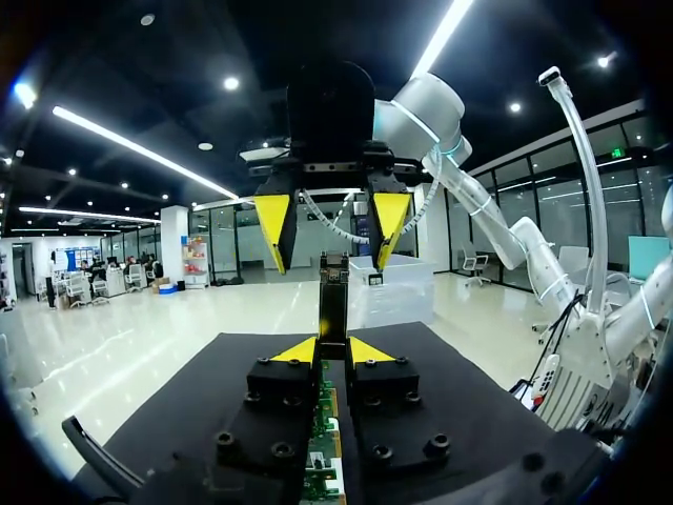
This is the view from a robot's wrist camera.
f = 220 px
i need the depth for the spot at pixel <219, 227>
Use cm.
549.7 centimeters
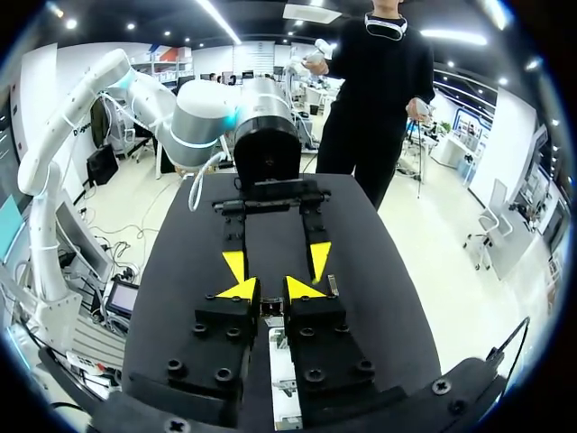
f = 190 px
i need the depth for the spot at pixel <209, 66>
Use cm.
385.2 centimeters
